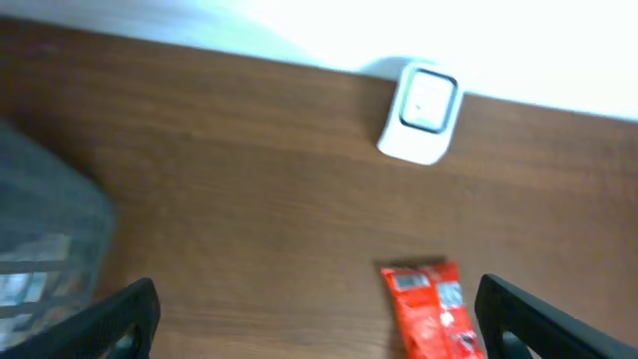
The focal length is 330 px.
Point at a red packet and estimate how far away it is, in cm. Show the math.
Location: (433, 318)
Edges: (399, 323), (464, 304)
Size in the image = sqrt((464 - 399)^2 + (323 - 304)^2) = 68 px
True size ≈ 9.0 cm
Depth = focal length * true size / size in the image = 330 * 9.0 / 68 = 43.7 cm
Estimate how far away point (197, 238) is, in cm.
45.8
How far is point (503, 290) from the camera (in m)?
0.083
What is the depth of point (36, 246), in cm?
28.6
